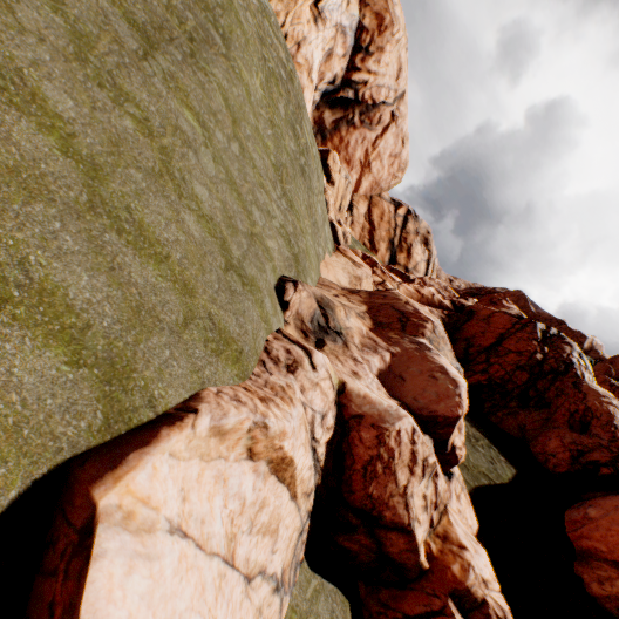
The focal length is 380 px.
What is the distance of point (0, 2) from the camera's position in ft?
26.2

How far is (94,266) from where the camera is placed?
280 inches

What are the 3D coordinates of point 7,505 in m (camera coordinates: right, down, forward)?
(-3.78, 2.47, 4.56)

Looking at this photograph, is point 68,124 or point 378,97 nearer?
point 68,124

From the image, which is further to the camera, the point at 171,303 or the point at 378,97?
the point at 378,97

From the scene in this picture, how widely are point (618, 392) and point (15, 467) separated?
226ft

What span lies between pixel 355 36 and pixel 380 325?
37560 millimetres

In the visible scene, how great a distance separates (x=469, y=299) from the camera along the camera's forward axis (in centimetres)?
4670

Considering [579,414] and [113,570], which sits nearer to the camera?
[113,570]

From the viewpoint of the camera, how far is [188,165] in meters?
11.7

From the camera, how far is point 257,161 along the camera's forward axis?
1716 cm

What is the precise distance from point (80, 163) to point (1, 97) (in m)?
1.49

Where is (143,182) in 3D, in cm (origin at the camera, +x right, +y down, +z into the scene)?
(-412, -313, 949)

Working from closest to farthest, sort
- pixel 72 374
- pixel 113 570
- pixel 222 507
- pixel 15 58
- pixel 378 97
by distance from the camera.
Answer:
pixel 113 570 < pixel 72 374 < pixel 222 507 < pixel 15 58 < pixel 378 97

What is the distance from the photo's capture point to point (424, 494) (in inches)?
532

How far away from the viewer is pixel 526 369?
34247mm

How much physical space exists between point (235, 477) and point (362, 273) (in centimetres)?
2404

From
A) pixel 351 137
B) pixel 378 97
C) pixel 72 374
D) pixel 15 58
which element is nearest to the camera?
pixel 72 374

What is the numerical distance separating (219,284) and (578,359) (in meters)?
37.6

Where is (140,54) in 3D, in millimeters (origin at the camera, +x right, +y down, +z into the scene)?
(-5126, -7673, 11769)

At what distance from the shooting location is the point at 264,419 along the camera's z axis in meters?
8.41

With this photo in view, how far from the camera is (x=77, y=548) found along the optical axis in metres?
4.39

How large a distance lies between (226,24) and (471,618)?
86.6 feet
